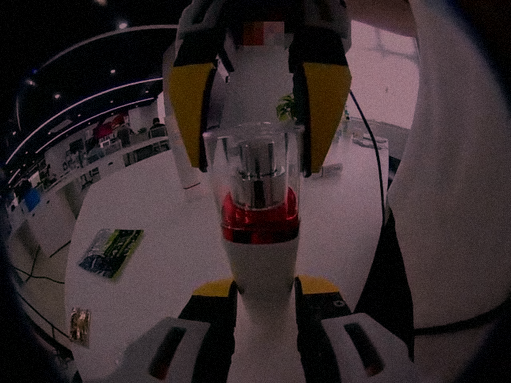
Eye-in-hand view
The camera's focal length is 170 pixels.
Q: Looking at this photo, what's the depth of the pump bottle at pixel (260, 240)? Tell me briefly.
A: About 7.3 centimetres.
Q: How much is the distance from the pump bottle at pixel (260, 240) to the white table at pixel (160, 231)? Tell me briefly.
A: Approximately 26.1 centimetres.
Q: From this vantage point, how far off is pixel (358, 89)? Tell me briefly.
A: That's 166.5 centimetres.
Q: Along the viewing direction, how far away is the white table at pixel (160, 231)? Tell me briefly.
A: It's roughly 25.7 centimetres from the lens.
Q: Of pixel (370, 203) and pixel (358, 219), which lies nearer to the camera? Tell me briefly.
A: Closer: pixel (358, 219)
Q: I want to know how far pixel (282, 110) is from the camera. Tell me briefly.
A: I'd estimate 109.0 centimetres.
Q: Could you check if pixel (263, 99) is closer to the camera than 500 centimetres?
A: Yes.
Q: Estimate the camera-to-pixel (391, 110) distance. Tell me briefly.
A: Approximately 151.7 centimetres.
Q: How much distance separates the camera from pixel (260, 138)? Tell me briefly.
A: The depth is 5.8 centimetres.
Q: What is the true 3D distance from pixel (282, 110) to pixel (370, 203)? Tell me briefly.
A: Close to 103.3 centimetres.
